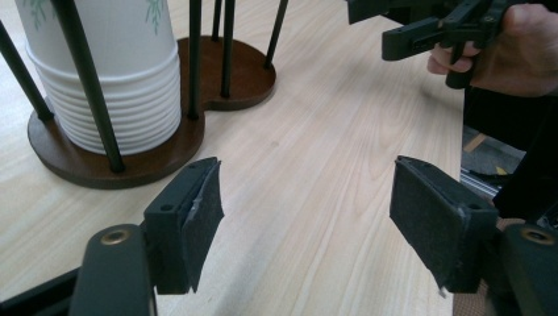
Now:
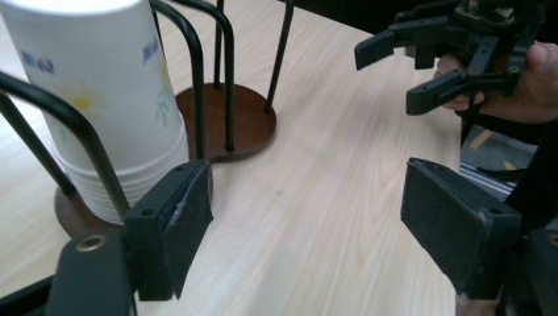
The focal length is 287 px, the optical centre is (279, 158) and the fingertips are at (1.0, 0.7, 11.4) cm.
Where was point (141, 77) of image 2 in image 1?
out of view
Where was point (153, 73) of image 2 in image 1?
out of view
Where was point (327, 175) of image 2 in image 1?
[325, 133]
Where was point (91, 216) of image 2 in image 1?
[68, 143]
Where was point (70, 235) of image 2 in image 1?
[45, 163]
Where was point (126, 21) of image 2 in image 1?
out of view
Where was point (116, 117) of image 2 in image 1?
[100, 2]
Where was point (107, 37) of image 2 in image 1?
out of view
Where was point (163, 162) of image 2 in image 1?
[152, 78]
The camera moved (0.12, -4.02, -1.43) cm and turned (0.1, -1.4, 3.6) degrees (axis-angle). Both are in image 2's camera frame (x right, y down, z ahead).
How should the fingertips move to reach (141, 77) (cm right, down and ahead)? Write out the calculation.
Match in image 1: out of view, so can't triangulate
Estimated depth ≈ 13.1 cm
Right of the camera = (x - centre x) · depth / focal length = (141 - 279) · 13.1 / 287 = -6.3 cm
Down from the camera = (y - centre y) · depth / focal length = (77 - 158) · 13.1 / 287 = -3.7 cm
From the fingertips = (right, down, depth) - fingertips = (-6.3, -3.7, 13.1) - (1.0, 0.7, 11.4) = (-7.3, -4.4, 1.7) cm
Would closing now pinch that exact spot? no
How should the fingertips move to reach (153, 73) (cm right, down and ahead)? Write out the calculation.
Match in image 1: out of view, so can't triangulate
Estimated depth ≈ 13.8 cm
Right of the camera = (x - centre x) · depth / focal length = (153 - 279) · 13.8 / 287 = -6.1 cm
Down from the camera = (y - centre y) · depth / focal length = (73 - 158) · 13.8 / 287 = -4.1 cm
From the fingertips = (right, down, depth) - fingertips = (-6.1, -4.1, 13.8) - (1.0, 0.7, 11.4) = (-7.1, -4.8, 2.4) cm
Would closing now pinch that exact spot? no
